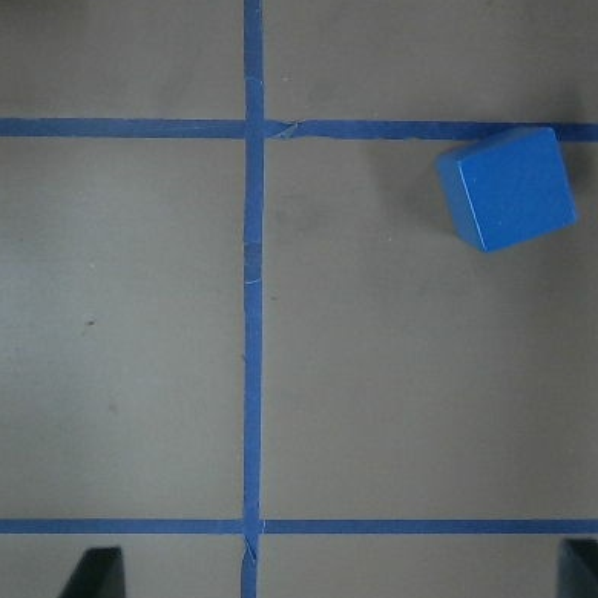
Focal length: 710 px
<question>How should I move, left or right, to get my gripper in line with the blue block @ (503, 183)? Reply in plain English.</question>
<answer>Right, no doubt.</answer>
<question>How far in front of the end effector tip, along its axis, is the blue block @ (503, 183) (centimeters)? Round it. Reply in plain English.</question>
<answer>Approximately 20 centimetres.</answer>
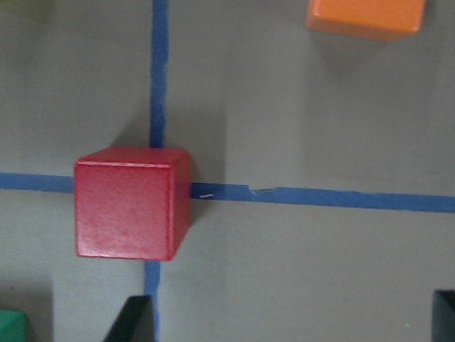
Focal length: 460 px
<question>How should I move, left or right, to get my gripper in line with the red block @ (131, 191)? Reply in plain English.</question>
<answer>Left, no doubt.</answer>
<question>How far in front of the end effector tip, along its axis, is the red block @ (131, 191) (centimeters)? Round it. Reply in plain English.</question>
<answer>Approximately 7 centimetres.</answer>
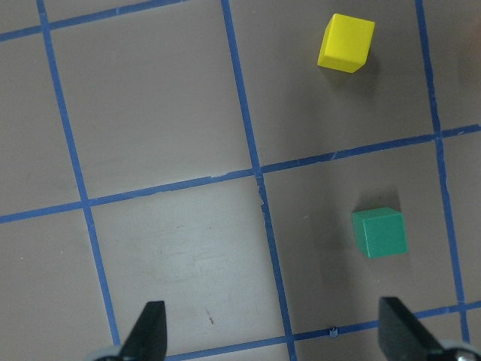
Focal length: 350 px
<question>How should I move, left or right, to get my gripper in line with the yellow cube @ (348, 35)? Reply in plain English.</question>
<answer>Right, no doubt.</answer>
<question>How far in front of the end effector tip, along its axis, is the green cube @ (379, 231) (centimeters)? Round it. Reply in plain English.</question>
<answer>Approximately 26 centimetres.</answer>
